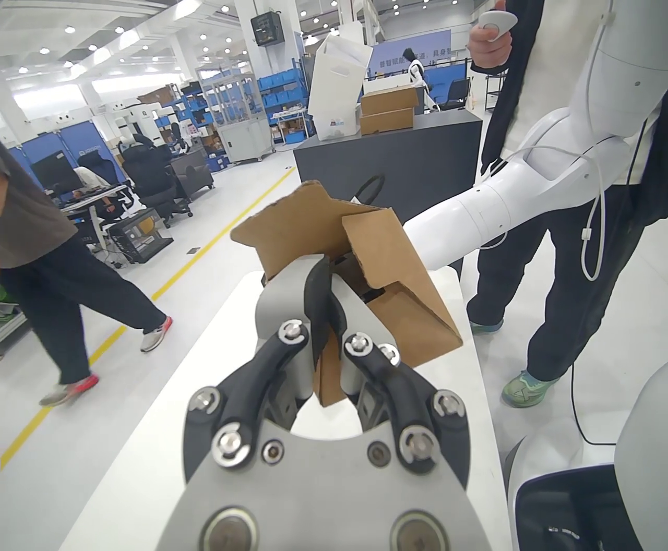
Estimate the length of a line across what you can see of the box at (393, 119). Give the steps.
Actual size ~ 20.9 cm
Endpoints: (360, 125), (413, 117)
Apparent size = sqrt((413 - 360)**2 + (125 - 117)**2) = 54 px
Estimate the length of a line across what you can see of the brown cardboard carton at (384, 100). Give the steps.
Actual size ~ 20.9 cm
Endpoints: (361, 104), (417, 95)
Apparent size = sqrt((417 - 361)**2 + (104 - 95)**2) = 57 px
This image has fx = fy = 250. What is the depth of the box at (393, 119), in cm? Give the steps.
Distance from the camera = focal length * actual size / apparent size = 250 * 20.9 / 54 = 96.8 cm
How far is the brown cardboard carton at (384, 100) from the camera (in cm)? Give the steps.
Distance from the camera = focal length * actual size / apparent size = 250 * 20.9 / 57 = 91.7 cm
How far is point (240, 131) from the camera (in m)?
5.324
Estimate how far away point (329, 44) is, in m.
0.956
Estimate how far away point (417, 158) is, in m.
0.959
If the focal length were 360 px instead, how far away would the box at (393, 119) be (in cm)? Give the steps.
Distance from the camera = focal length * actual size / apparent size = 360 * 20.9 / 54 = 139.3 cm
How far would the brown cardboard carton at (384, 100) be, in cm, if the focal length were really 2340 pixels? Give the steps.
Distance from the camera = focal length * actual size / apparent size = 2340 * 20.9 / 57 = 858.0 cm
